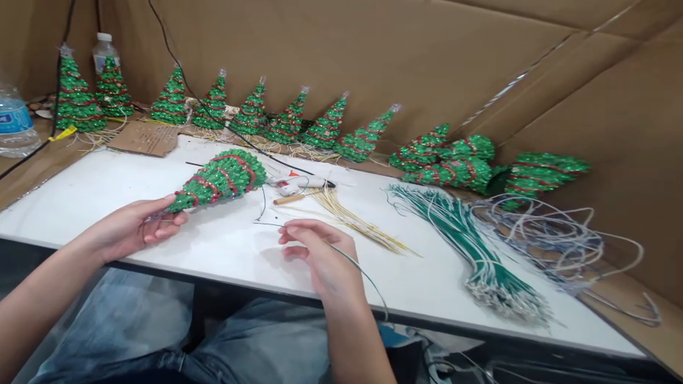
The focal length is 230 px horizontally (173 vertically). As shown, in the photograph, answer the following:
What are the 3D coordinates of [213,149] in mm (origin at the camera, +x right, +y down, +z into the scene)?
(-263, -124, 464)

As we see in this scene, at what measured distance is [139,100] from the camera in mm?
484

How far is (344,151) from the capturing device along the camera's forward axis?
0.689 metres

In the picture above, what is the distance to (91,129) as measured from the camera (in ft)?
0.955

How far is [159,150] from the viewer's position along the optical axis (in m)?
0.356

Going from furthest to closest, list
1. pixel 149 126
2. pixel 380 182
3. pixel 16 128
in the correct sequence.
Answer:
pixel 380 182, pixel 149 126, pixel 16 128

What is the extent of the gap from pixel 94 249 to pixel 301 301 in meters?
0.252

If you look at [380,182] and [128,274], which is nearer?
[128,274]

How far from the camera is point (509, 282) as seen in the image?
1.469 ft

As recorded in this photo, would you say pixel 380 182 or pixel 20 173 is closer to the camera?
pixel 20 173

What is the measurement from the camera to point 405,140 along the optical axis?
0.843 metres

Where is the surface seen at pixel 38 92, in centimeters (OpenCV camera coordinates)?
(-57.6, -26.7, 23.8)

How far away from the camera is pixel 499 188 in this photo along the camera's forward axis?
85.9 cm

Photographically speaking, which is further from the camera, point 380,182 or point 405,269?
point 380,182

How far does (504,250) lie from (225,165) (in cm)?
51.7

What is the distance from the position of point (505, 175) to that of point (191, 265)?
826mm

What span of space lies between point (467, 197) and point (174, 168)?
697mm

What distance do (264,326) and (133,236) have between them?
323 millimetres

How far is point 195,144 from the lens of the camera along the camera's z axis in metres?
0.447

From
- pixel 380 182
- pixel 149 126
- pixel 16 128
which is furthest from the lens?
pixel 380 182

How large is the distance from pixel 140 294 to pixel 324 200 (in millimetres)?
371

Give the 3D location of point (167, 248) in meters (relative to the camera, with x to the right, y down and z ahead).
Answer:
(-0.191, 0.095, 0.231)

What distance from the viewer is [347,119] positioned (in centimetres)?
74.1
